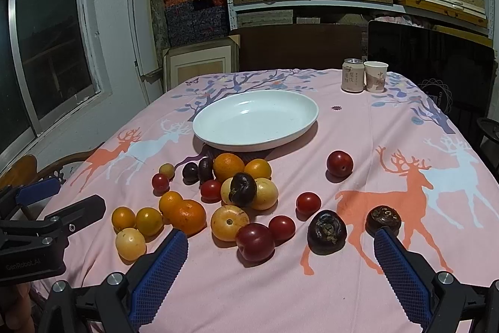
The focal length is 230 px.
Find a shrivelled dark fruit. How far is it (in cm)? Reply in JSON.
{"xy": [328, 233], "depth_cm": 23.9}
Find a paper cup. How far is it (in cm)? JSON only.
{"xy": [375, 70], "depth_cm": 57.3}
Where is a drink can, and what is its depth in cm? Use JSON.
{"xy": [352, 70], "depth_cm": 58.1}
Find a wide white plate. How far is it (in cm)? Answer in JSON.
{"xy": [263, 119], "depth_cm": 49.7}
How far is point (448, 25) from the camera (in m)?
1.089
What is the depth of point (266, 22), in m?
1.380
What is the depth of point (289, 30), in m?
1.350
